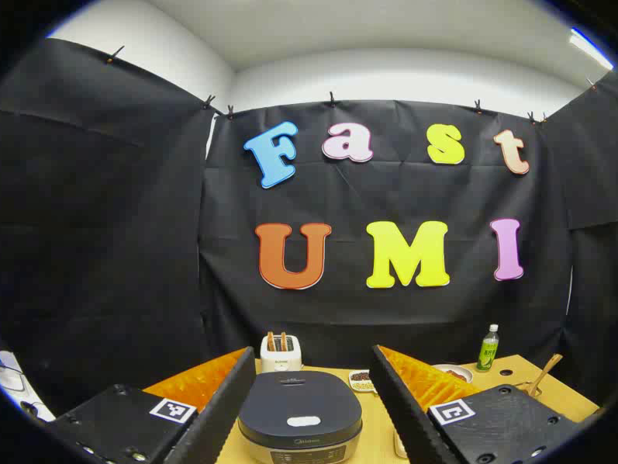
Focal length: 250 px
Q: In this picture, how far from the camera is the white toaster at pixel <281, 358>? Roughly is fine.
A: Around 59 centimetres
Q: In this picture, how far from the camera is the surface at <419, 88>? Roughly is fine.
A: Around 109 centimetres
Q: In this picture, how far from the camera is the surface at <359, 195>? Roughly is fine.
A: Around 100 centimetres
